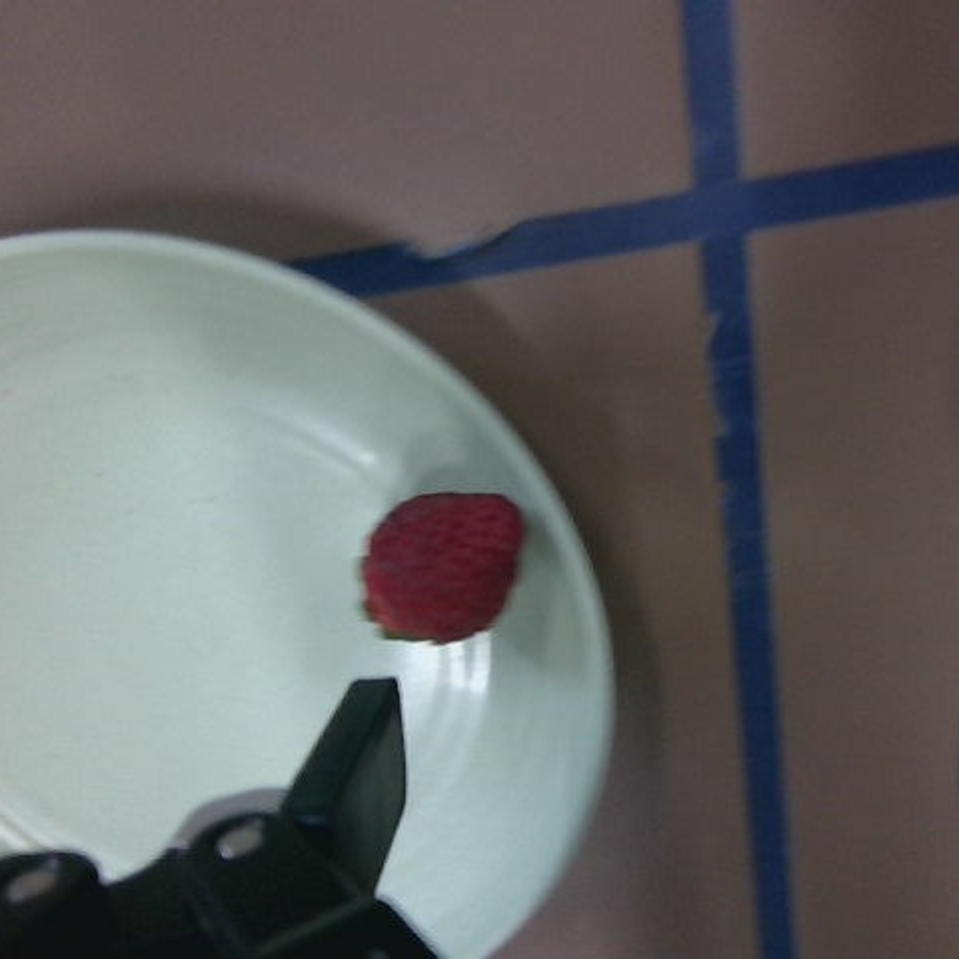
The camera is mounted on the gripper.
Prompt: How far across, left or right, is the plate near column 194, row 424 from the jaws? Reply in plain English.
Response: The side offset from the fingertips to the plate near column 194, row 424 works out to 0.101 m left.

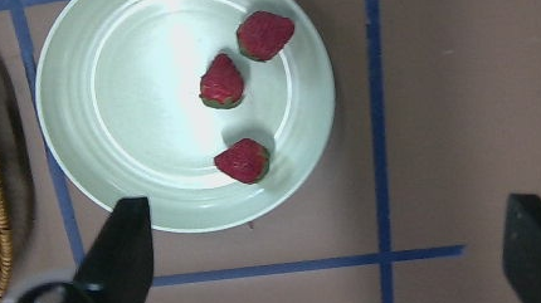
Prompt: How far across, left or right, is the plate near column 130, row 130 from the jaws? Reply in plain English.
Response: The side offset from the fingertips to the plate near column 130, row 130 works out to 0.125 m left.

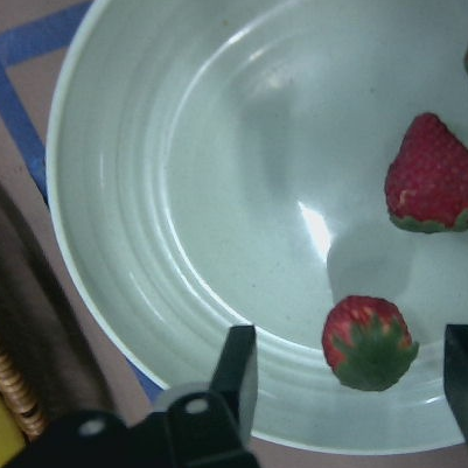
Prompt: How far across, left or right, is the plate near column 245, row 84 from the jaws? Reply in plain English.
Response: The side offset from the fingertips to the plate near column 245, row 84 works out to 0.033 m left.

